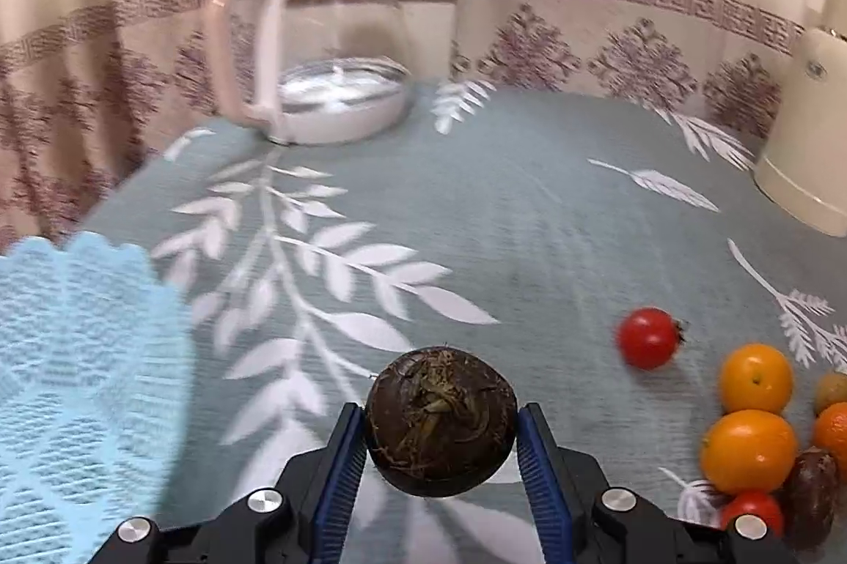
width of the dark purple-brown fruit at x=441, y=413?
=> Around 3.9 cm.
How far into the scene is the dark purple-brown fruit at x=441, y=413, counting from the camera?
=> Around 10.8 cm.
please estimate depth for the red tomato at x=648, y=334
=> Around 18.9 cm.
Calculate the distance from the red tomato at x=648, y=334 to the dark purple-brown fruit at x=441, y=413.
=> Around 12.5 cm.
